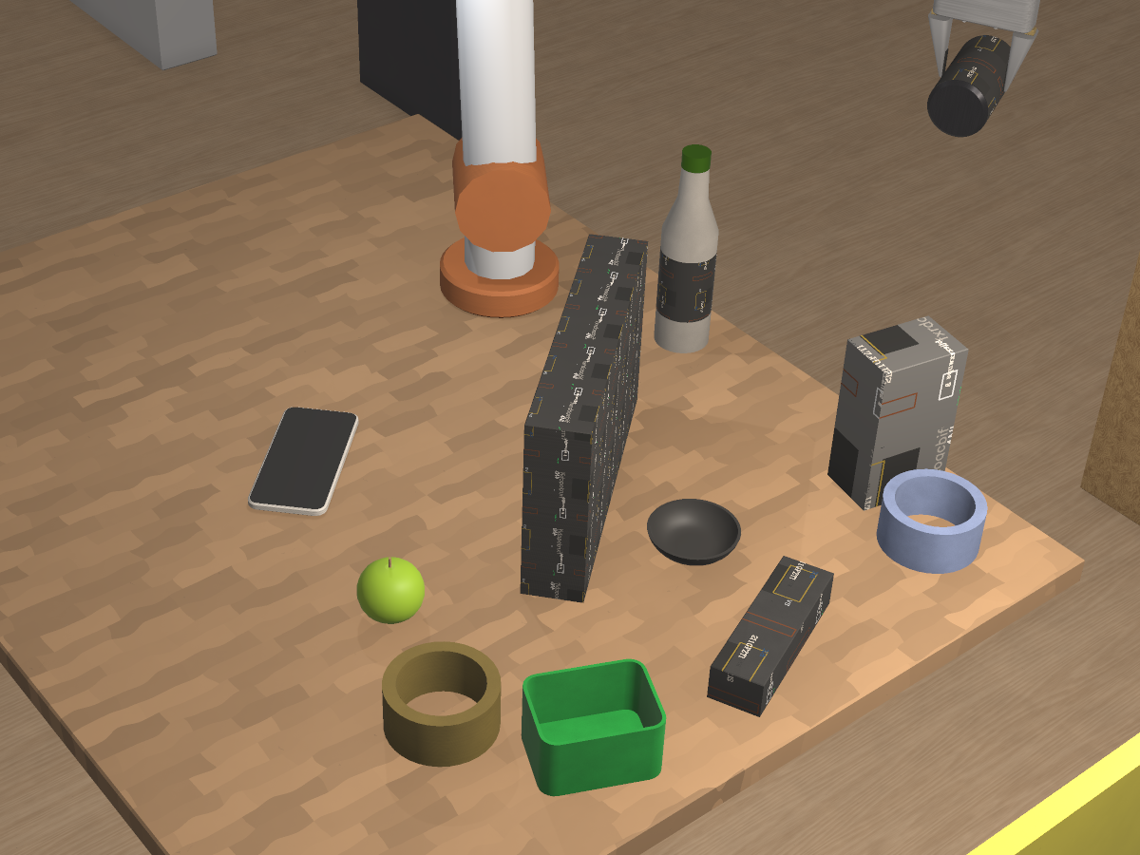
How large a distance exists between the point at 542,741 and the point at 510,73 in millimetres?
754

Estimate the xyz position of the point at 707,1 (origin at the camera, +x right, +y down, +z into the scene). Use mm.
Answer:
(340, -1055, 4692)

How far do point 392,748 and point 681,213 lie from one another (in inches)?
26.65

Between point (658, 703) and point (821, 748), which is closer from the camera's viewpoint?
point (658, 703)

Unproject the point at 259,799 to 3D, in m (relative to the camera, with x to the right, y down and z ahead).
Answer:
(-0.251, 0.301, 1.532)

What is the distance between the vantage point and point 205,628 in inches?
66.46

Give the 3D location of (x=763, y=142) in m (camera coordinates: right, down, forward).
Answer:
(0.421, -0.621, 4.124)

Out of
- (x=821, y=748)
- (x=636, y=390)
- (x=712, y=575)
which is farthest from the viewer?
(x=821, y=748)

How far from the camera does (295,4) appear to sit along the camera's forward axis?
4.598 meters

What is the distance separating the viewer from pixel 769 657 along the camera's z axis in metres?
1.627

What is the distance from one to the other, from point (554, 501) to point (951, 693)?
51.50 inches

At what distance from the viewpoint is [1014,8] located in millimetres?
1949

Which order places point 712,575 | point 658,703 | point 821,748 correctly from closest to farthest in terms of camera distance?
point 658,703 → point 712,575 → point 821,748

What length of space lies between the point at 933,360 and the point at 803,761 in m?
1.049

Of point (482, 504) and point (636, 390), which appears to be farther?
point (636, 390)

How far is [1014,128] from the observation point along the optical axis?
13.821 ft

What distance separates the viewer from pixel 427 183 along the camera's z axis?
232.8 centimetres

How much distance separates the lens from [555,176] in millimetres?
3974

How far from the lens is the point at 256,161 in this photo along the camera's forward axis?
3.979 metres

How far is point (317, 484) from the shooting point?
1.843 metres

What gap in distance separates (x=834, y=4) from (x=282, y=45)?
1366 millimetres

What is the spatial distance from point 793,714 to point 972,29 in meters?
3.318
